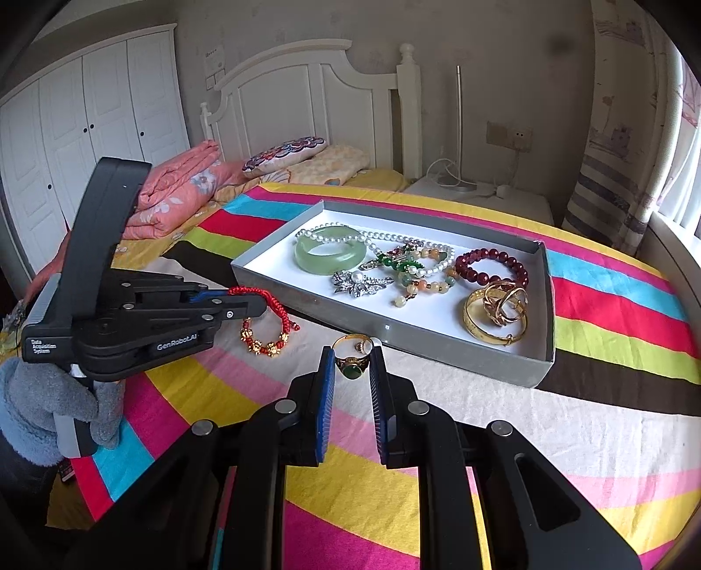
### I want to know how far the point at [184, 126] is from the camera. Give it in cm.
Somewhere near 164.8 centimetres.

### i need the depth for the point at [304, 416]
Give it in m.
0.077 metres or so.

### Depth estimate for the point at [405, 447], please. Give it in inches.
About 2.6 inches from the camera.

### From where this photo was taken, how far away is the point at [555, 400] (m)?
The point at [555, 400] sits about 0.141 metres away.

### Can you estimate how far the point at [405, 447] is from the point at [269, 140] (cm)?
About 160.2 centimetres.

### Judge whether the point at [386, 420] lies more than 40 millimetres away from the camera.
Yes

